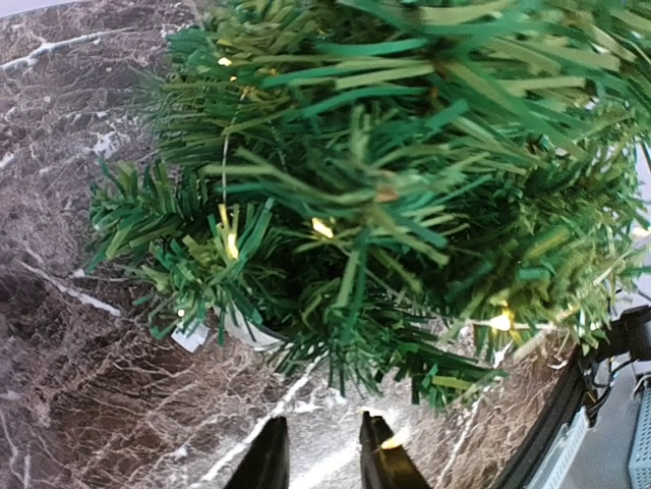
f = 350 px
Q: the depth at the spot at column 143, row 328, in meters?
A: 0.212
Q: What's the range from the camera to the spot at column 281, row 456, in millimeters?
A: 81
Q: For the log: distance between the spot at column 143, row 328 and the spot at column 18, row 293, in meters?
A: 0.097
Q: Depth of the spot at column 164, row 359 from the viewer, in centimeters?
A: 21.0
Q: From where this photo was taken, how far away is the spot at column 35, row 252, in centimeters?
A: 19.2
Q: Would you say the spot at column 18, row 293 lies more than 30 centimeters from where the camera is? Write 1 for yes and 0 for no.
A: 0
